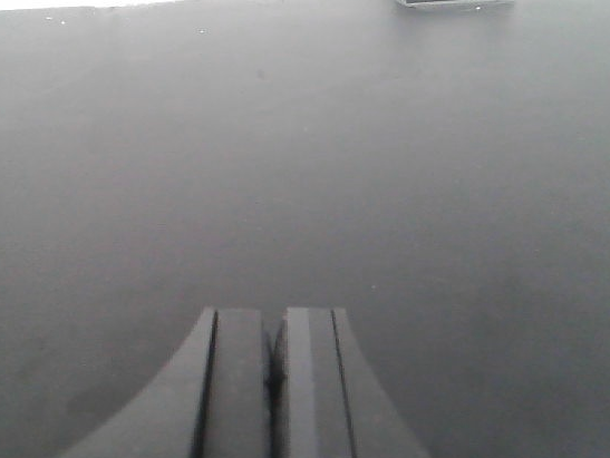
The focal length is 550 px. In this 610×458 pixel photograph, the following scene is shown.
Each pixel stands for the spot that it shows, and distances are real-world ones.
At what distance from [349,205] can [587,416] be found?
0.625ft

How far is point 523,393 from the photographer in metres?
0.26

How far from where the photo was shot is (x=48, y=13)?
844 mm

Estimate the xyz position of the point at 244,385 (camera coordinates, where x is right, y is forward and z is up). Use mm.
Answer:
(-11, 97, -27)

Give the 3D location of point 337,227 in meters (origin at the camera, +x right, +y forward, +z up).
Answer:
(0.021, 0.365, 0.001)

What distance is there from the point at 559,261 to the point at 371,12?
1.736ft

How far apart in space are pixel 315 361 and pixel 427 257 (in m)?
0.25

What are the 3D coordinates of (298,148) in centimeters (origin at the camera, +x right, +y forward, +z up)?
(-0.6, 45.3, 6.7)

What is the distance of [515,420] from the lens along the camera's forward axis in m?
0.25

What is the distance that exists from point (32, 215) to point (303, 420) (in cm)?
36.3

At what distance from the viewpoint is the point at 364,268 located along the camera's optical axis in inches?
13.06

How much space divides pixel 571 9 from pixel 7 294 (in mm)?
722

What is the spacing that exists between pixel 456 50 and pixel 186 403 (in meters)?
0.59

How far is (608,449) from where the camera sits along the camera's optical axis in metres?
0.23

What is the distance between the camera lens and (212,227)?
371 mm

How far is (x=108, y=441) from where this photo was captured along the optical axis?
0.251ft

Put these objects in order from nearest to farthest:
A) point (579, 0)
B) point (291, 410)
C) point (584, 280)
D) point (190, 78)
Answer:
1. point (291, 410)
2. point (584, 280)
3. point (190, 78)
4. point (579, 0)

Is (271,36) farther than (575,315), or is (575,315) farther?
(271,36)

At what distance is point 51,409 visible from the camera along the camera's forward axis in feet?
0.84

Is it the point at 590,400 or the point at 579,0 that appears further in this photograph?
the point at 579,0

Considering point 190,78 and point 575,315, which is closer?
point 575,315

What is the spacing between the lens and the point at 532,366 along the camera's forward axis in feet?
0.89

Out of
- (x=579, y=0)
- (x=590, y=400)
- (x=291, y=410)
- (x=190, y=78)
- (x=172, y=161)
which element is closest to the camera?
(x=291, y=410)
